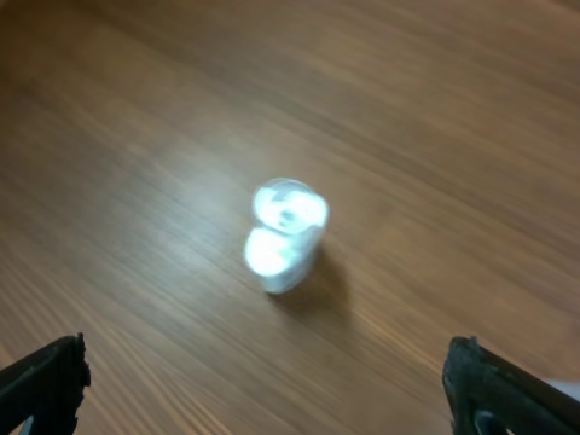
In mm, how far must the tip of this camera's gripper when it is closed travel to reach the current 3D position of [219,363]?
227

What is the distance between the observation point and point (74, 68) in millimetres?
395

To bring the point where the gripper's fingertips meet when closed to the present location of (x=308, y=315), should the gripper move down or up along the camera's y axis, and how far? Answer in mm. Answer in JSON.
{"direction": "down", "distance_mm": 45}

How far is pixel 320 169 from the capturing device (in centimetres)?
35.7

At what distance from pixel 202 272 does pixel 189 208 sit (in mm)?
60

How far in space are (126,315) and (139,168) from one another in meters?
0.13

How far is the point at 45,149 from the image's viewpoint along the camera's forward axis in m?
0.36

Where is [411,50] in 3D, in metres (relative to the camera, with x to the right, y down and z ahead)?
(0.121, -0.168, 0.399)

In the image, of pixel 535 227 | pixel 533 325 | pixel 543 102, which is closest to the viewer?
pixel 533 325

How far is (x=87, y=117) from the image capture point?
0.38m

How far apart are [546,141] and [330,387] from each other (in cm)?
28.9

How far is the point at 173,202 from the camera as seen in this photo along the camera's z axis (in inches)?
13.62

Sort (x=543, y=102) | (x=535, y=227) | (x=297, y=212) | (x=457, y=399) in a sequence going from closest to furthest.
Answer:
1. (x=457, y=399)
2. (x=297, y=212)
3. (x=535, y=227)
4. (x=543, y=102)

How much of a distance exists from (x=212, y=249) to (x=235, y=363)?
9.4 centimetres

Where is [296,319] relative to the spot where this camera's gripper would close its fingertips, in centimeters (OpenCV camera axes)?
(1.1, 4.7, 21.8)

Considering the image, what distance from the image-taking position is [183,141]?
1.201ft

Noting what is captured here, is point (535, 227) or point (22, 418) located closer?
point (22, 418)

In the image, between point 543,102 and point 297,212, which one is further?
point 543,102

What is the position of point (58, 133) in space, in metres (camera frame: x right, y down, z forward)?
(-0.226, -0.082, 0.369)

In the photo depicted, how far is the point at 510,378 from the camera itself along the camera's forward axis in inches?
2.92

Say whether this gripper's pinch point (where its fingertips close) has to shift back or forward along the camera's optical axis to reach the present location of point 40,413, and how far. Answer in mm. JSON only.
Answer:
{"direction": "back", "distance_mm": 19}

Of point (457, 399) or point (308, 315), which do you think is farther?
point (308, 315)

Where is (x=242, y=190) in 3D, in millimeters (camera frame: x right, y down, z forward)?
(-43, -24, 350)

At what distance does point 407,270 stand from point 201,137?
22.0 cm

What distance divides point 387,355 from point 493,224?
5.67 inches

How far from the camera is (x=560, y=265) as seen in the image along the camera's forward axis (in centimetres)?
32.8

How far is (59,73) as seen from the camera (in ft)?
1.29
